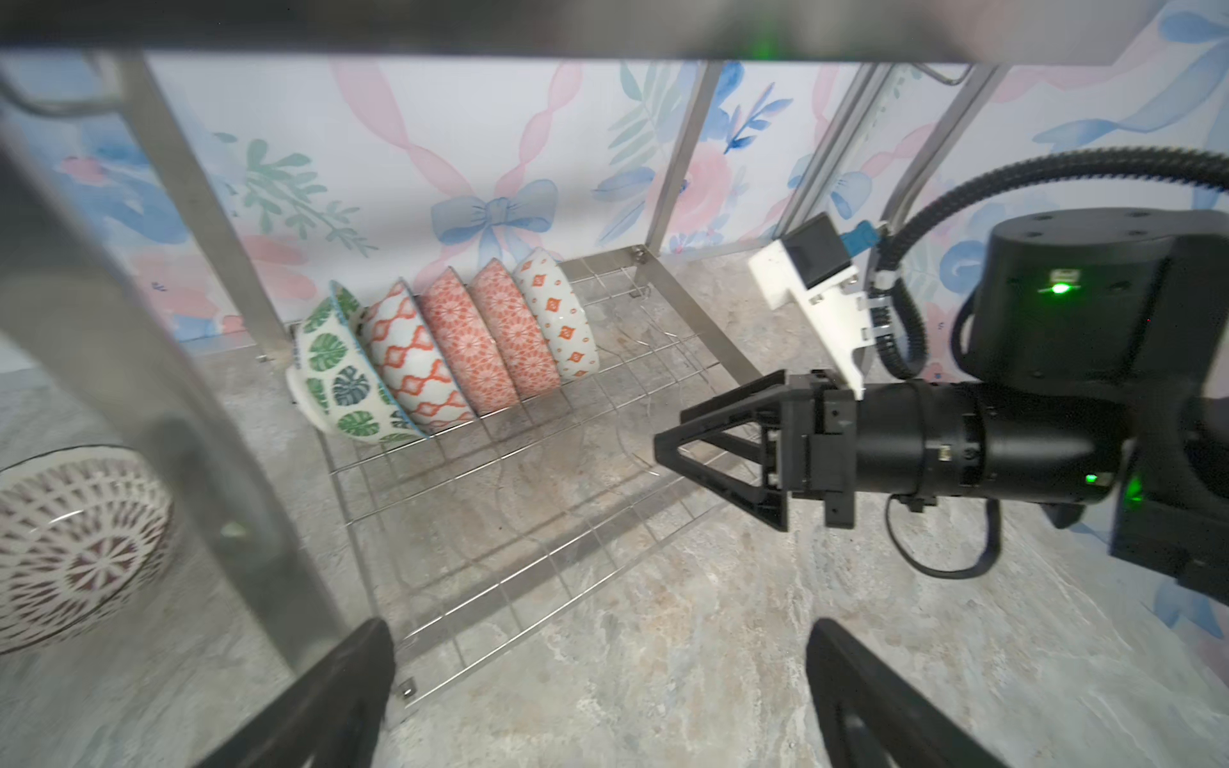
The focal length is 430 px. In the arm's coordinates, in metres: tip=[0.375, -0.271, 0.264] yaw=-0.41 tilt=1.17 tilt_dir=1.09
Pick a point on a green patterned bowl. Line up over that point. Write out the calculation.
Green patterned bowl: at (343, 398)
Where the gripper would land: (531, 735)
Offset right in the picture ≈ -0.140 m
Offset up in the picture ≈ 0.151 m
Picture right, in the arm's axes = (cos(yaw), sin(yaw)) = (cos(-0.41), sin(-0.41)) = (0.917, -0.399)
Picture up, in the arm's axes = (-sin(yaw), cos(yaw)) = (0.399, 0.917)
Move = offset right * picture right + offset up * picture up = -0.140 * (0.917, -0.399) + 0.151 * (0.399, 0.917) = (-0.068, 0.194) m
Target = tip + move = (0.375, -0.271) + (-0.068, 0.194) = (0.307, -0.077) m
Length of the move = sqrt((-0.068)^2 + 0.194^2) = 0.206 m
Lined up before moving (within 0.02 m)? 0.206 >= 0.02, so no
